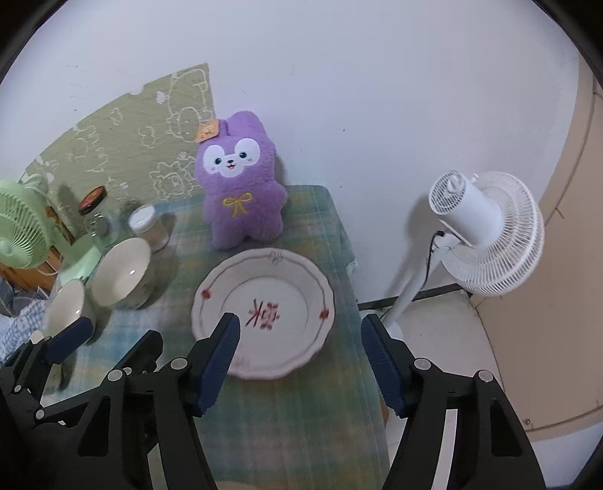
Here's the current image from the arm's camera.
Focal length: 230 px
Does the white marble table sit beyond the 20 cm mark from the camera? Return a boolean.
There isn't a white marble table in this view.
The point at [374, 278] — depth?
approx. 80.9 cm
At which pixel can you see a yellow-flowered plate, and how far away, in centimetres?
The camera can't see the yellow-flowered plate from here.
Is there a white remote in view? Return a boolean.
false
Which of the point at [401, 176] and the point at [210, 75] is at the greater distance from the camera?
the point at [401, 176]
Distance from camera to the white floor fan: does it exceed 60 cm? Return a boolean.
false
